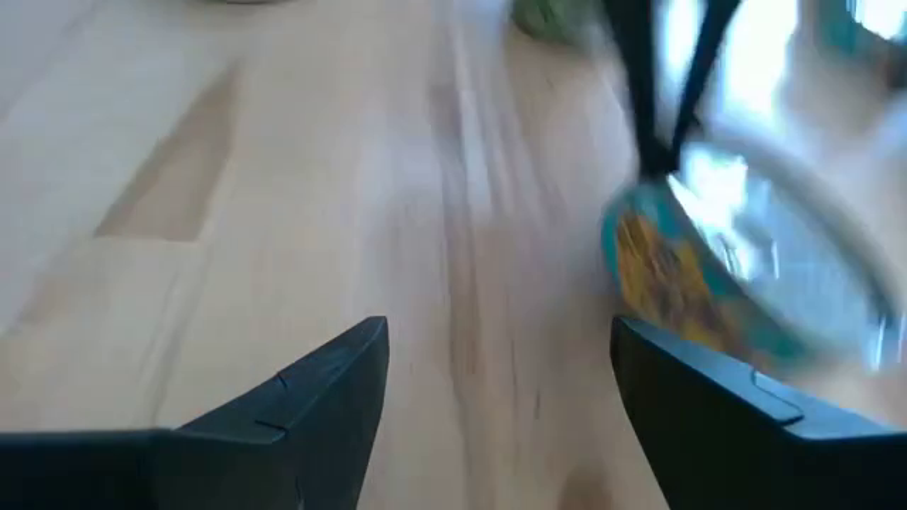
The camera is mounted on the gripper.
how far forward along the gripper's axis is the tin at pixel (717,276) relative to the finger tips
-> 1.1 centimetres.
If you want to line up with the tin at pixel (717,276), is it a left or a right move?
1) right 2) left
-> 1
